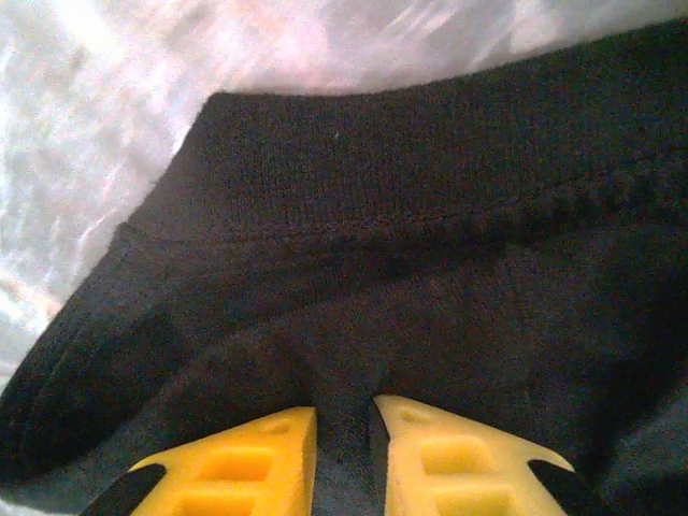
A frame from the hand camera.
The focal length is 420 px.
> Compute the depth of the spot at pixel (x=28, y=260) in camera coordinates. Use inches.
I'd say 3.5in.
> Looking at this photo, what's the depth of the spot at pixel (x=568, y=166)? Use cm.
It's roughly 6.8cm from the lens.
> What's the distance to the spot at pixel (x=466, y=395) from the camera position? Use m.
0.083m or so.
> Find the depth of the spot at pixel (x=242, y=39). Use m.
Close to 0.065m.
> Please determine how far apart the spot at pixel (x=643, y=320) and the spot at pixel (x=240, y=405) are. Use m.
~0.079m
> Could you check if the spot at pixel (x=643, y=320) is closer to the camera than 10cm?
Yes
